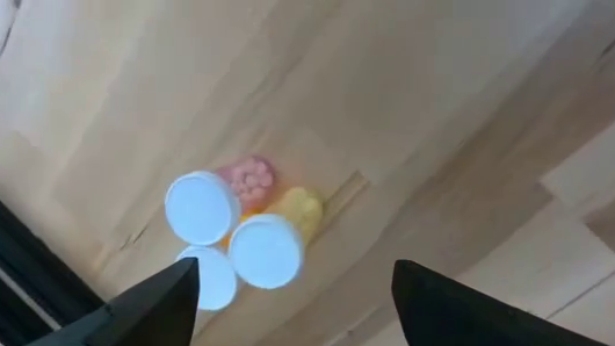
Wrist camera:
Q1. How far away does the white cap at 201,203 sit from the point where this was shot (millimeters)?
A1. 140 millimeters

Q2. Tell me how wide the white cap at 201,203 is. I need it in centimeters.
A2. 2.8 centimeters

